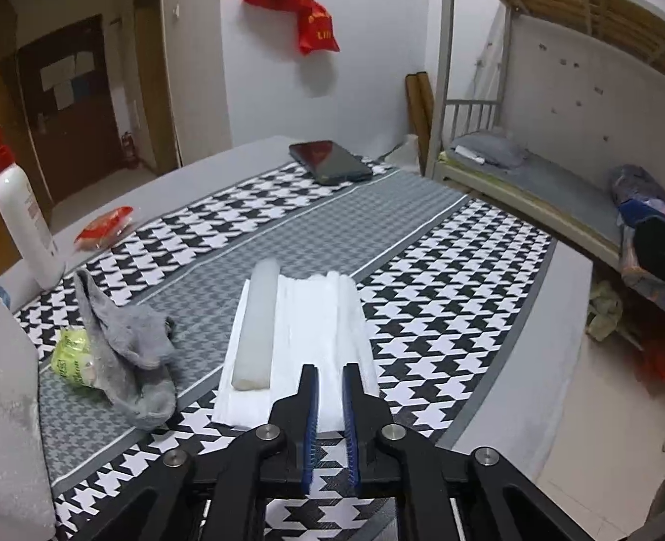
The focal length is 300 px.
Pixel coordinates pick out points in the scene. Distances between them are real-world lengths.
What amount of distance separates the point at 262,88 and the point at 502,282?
4.427ft

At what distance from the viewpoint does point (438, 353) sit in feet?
0.611

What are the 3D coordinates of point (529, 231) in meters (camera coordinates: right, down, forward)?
(0.238, -0.052, 0.312)

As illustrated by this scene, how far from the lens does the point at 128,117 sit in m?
2.590

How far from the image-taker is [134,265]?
258 millimetres

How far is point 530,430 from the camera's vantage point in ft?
0.452

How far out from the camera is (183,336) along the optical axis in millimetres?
195

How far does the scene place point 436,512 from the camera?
0.045 m

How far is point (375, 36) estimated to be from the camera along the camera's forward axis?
4.712ft

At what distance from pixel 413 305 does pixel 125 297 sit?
0.797ft

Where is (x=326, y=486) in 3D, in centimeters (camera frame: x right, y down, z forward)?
(-0.3, 10.6, 12.3)

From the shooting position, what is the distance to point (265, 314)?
20.7 cm

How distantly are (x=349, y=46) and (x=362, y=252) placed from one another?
65.46 inches

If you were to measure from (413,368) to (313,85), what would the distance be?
1.578m

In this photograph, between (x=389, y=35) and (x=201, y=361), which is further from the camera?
(x=389, y=35)

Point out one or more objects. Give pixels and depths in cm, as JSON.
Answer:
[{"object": "black-and-white houndstooth cloth", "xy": [449, 296], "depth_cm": 22.6}]

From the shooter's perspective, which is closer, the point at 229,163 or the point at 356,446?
the point at 356,446
